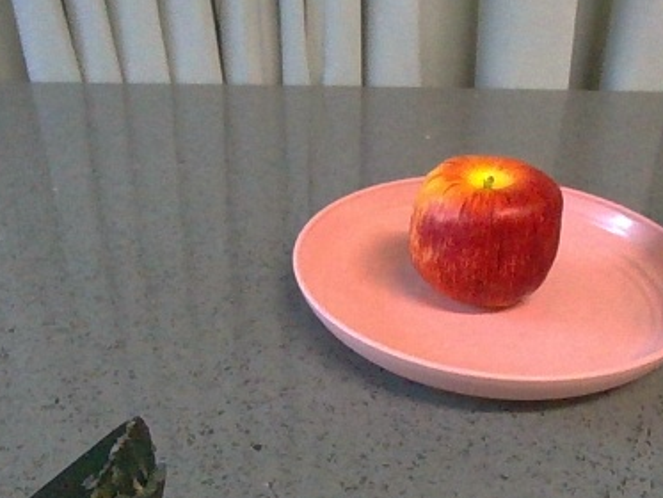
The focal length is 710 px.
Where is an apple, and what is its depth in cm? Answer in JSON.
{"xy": [487, 210], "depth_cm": 30.7}
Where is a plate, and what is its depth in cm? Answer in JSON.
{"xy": [621, 303], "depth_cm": 34.9}
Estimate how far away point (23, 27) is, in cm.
69.0
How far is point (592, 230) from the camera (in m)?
0.396
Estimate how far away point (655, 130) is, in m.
0.623
